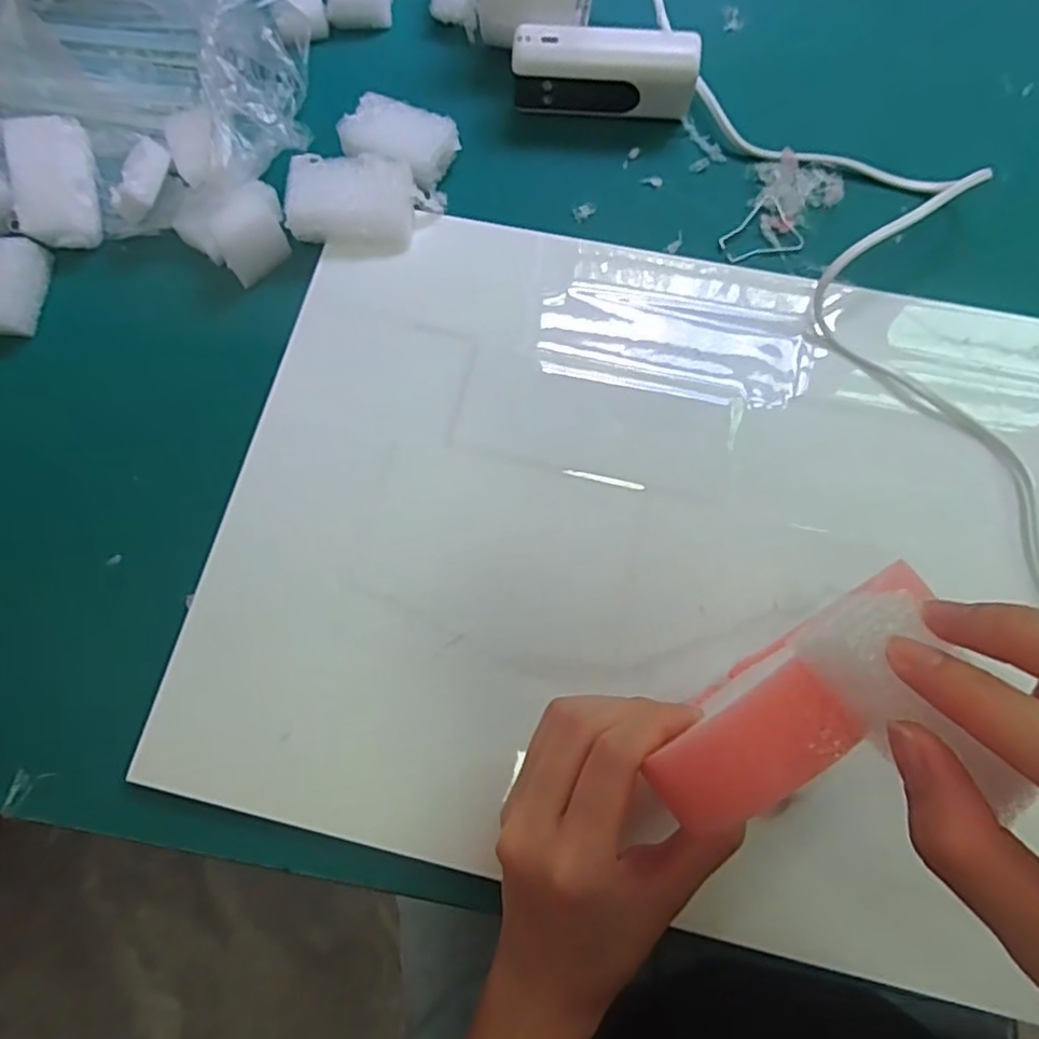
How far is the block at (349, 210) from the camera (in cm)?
33.9
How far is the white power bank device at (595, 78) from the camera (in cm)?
35.6
